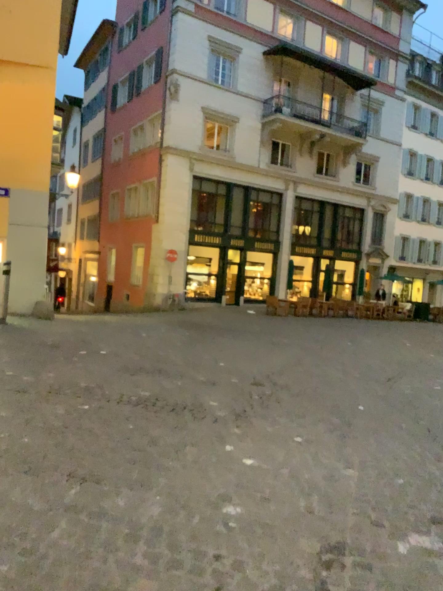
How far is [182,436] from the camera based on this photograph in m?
3.76

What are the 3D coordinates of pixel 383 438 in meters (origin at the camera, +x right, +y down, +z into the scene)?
(1.32, 1.22, 4.01)

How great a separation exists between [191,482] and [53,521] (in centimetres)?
86

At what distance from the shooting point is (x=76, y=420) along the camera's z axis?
3914 millimetres

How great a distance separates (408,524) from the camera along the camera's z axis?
2.64 meters

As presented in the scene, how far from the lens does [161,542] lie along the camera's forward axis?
7.65 ft

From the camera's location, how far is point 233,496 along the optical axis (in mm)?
2850

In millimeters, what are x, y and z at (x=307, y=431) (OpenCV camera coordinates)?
(718, 1187, 4102)

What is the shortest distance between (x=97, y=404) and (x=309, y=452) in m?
1.92

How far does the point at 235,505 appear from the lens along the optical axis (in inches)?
108

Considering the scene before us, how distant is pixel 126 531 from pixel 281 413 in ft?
7.81

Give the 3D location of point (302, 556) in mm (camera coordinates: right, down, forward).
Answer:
(382, 1250, 2305)

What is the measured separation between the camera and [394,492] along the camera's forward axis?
120 inches

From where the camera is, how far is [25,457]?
313 cm

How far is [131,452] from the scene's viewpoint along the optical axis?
3.36m
